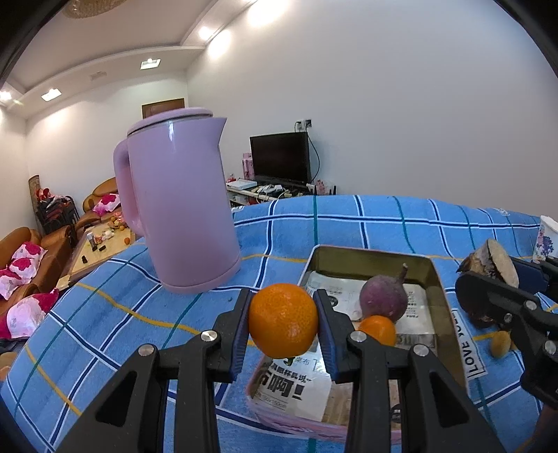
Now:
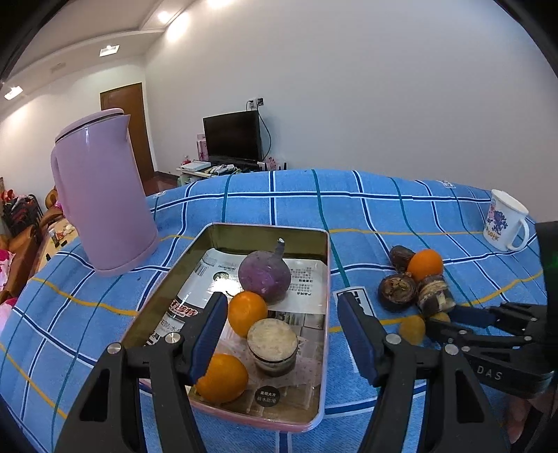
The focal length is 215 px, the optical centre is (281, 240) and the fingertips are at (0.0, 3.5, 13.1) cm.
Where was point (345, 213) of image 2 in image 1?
[427, 240]
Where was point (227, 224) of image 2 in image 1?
[335, 246]
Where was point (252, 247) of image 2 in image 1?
[350, 271]
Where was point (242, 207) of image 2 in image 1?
[334, 230]
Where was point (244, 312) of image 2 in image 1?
[378, 334]
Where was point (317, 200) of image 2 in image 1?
[403, 227]
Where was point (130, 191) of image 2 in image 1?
[216, 200]
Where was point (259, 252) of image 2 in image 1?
[384, 277]
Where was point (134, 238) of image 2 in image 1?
[217, 253]
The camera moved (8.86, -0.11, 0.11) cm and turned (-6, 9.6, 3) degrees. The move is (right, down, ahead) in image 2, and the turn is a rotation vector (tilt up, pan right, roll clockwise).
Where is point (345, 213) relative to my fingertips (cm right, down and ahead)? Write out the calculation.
Match in image 1: (427, 240)
Lens distortion: too large to triangulate
Depth by eye ≈ 33.7 cm
Right of the camera ≈ 10.4 cm
Down from the camera ≈ -4.4 cm
From the fingertips = (right, down, depth) − fingertips = (10.4, -4.4, 33.7) − (0.0, 3.5, 13.1) = (10.4, -7.9, 20.6) cm
Between the fingers? no
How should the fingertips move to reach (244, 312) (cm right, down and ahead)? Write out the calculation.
Match in image 1: (378, 334)
Lens distortion: too large to triangulate
Depth by eye ≈ 16.6 cm
Right of the camera ≈ -3.0 cm
Down from the camera ≈ 5.9 cm
From the fingertips = (right, down, depth) − fingertips = (-3.0, 5.9, 16.6) − (0.0, 3.5, 13.1) = (-3.0, 2.4, 3.5) cm
Between the fingers? no
